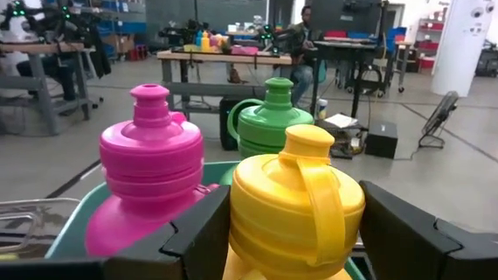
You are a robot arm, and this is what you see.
If the gripper stays where it is, which is closer to its fingertips, the yellow bottle at pixel (x=296, y=215) or the magenta bottle at pixel (x=153, y=183)?
The yellow bottle
Toward the green bottle at pixel (x=276, y=114): does the yellow bottle at pixel (x=296, y=215) go closer to the camera or farther from the camera?
Farther
Which vertical direction in the image leads the gripper away from the green bottle at pixel (x=276, y=114)?
Down
Can you tell me if the green bottle at pixel (x=276, y=114) is right or left of the magenta bottle at pixel (x=153, y=183) in this shot?
Right
